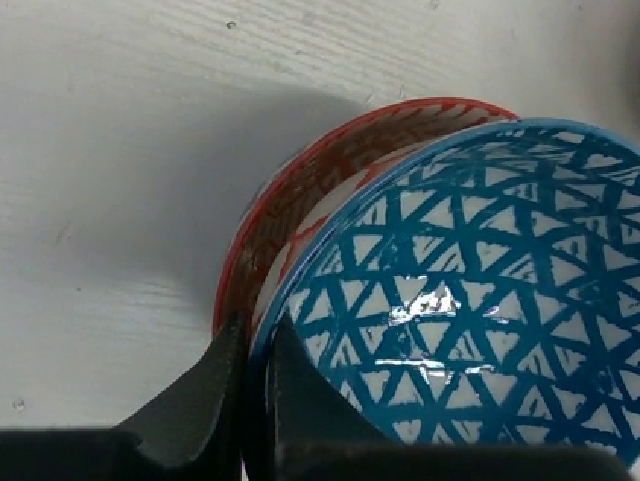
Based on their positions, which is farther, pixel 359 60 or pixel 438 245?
pixel 359 60

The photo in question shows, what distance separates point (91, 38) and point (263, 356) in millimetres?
110

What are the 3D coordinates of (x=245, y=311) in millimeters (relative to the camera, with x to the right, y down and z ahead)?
(-18, 17, 139)

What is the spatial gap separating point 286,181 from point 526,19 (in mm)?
126

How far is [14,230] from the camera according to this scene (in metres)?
0.173

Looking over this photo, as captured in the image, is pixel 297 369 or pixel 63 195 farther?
pixel 63 195

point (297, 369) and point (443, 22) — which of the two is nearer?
point (297, 369)

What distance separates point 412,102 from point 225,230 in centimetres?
7.9

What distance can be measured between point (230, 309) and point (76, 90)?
0.082 m

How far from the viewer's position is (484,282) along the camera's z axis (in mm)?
177

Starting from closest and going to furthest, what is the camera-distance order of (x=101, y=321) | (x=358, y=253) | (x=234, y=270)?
(x=234, y=270) < (x=358, y=253) < (x=101, y=321)

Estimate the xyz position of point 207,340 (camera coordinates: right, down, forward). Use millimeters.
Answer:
(-24, 21, 123)

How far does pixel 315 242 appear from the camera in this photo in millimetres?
114

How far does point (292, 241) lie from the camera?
13.1 cm

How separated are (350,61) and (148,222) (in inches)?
3.29

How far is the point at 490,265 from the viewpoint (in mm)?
176

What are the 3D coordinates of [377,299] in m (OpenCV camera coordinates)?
(0.016, 0.017, 0.171)

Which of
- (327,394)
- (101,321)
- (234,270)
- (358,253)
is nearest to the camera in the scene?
(327,394)

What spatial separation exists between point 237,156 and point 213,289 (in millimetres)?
46

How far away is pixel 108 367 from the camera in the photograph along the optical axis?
0.196m

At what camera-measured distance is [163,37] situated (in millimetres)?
173

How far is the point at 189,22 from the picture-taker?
6.85 inches

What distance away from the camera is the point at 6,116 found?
0.164 meters
